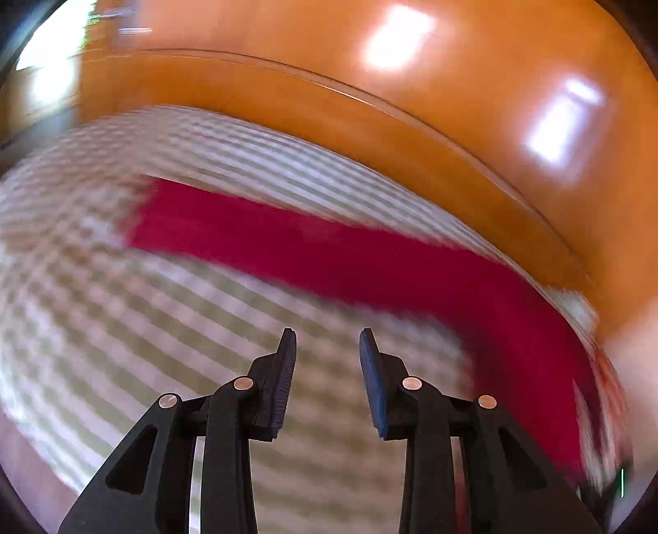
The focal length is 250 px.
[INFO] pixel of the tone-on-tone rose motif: no tone-on-tone rose motif in view
